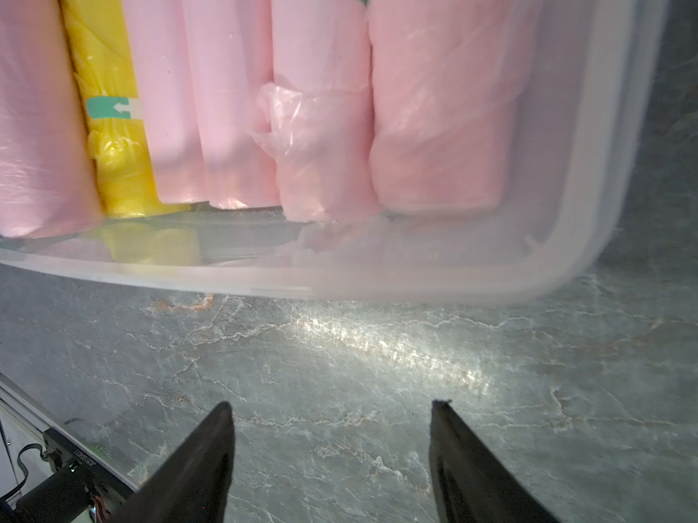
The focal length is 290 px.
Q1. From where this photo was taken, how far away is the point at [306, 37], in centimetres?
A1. About 9.7 centimetres.

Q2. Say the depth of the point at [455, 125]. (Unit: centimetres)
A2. About 8.5 centimetres.

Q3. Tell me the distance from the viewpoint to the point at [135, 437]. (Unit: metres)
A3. About 0.312 metres.

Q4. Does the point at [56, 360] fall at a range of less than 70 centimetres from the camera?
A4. Yes.

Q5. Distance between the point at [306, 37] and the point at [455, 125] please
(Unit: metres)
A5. About 0.058 metres.

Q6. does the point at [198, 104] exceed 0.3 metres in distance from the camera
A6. No.

